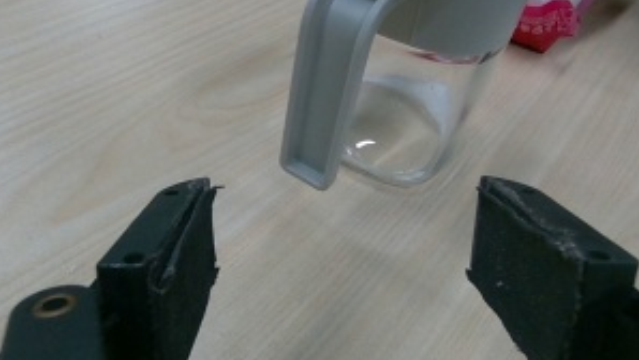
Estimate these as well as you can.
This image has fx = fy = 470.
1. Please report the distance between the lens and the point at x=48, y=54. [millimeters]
Looks like 241mm.
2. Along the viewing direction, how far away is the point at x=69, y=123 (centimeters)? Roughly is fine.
That's 21cm.
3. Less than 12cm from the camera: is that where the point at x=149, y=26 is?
no
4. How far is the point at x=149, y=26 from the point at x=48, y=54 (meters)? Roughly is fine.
Approximately 0.06m.
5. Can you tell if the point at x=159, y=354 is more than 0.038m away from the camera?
yes
